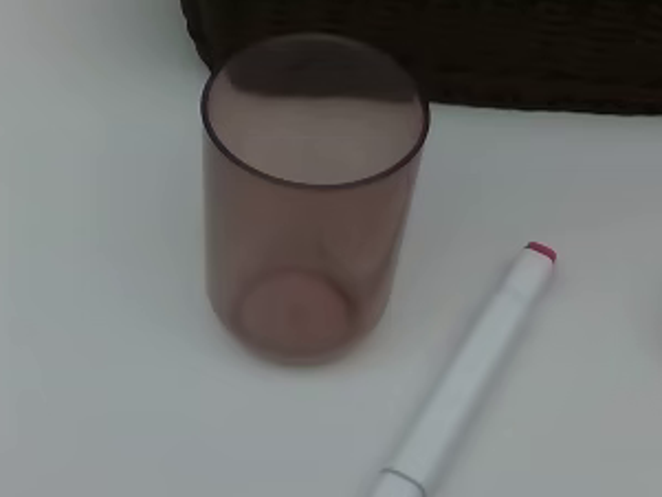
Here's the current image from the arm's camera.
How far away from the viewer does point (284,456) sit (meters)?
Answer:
0.452 m from the camera.
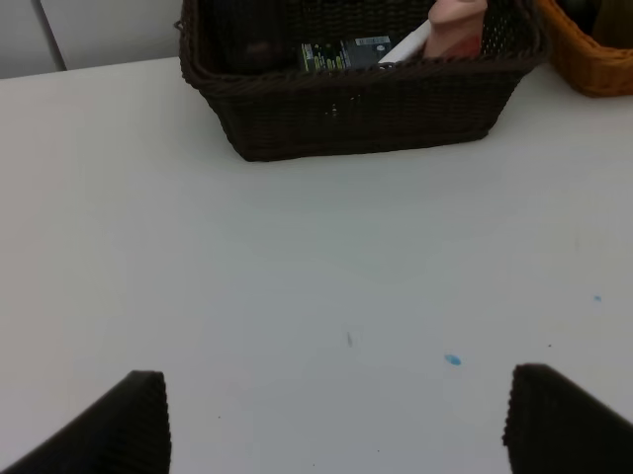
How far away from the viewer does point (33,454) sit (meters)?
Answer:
0.089 m from the camera.
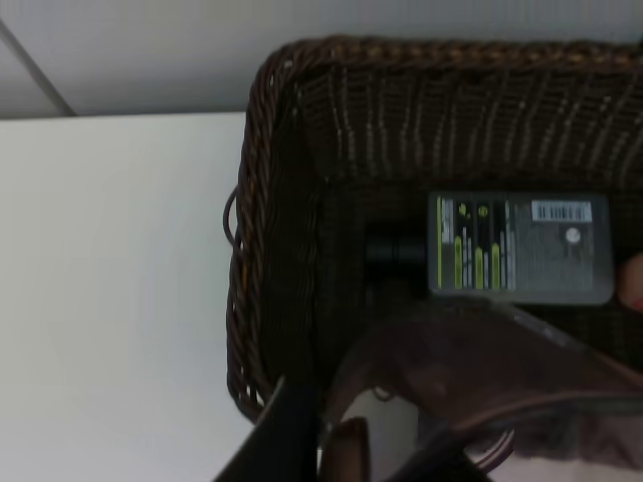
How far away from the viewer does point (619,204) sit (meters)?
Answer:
0.377 m from the camera.
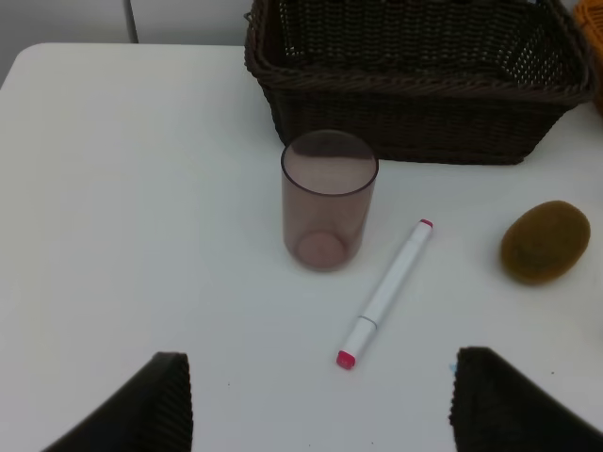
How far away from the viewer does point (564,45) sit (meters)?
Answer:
0.552 m from the camera.
